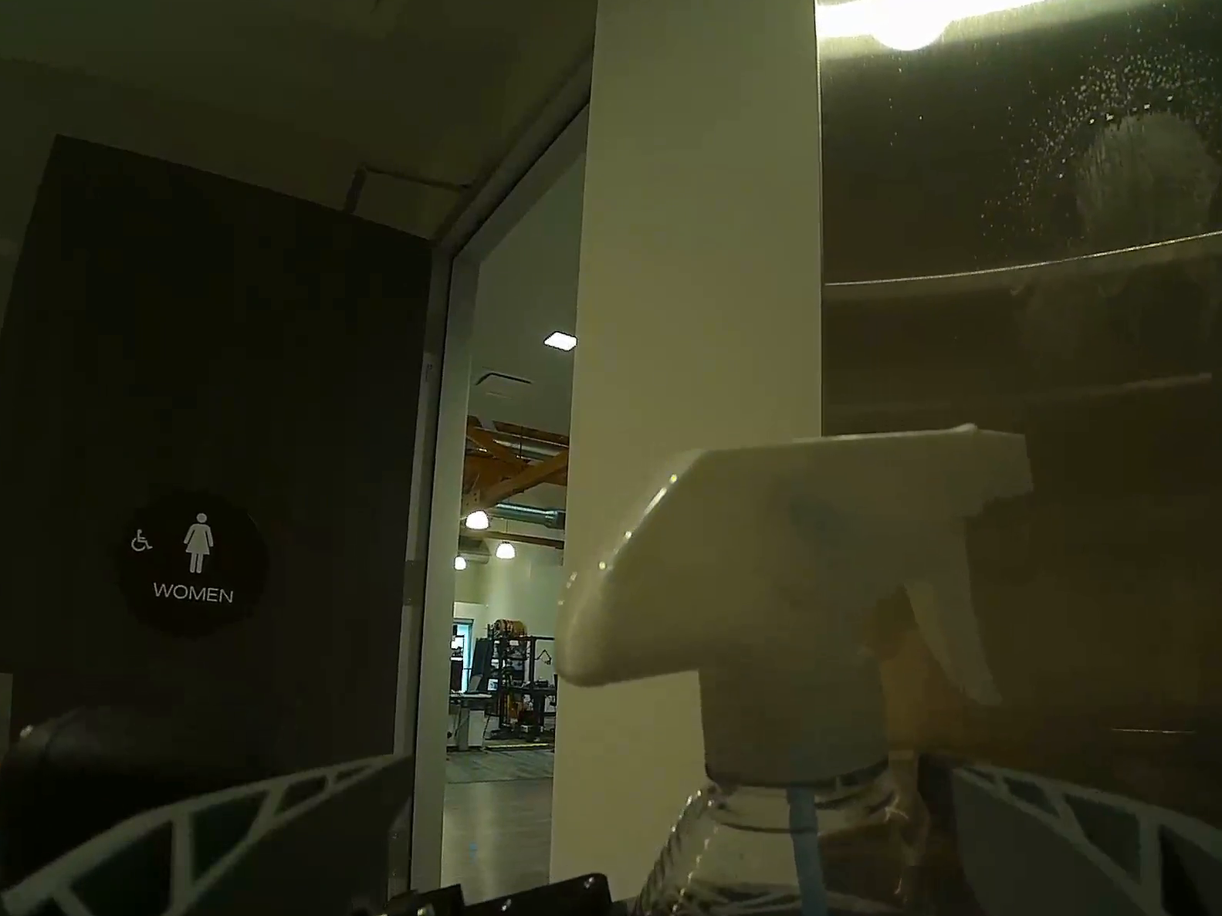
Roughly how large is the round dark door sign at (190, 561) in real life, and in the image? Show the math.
Real span ≈ 29.7 cm
Edges: (119, 576), (266, 547)
Apparent span = √((266 − 119)² + (576 − 547)²) = 150 px
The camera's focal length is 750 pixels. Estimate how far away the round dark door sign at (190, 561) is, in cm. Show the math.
Distance from the camera = focal length × real span ÷ apparent span = 750 × 29.7 ÷ 150 = 148.5 cm
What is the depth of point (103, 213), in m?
1.409
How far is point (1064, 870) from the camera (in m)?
0.076
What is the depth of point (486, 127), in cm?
169.9
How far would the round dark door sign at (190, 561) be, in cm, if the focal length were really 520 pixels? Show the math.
Distance from the camera = focal length × real span ÷ apparent span = 520 × 29.7 ÷ 150 = 103.0 cm
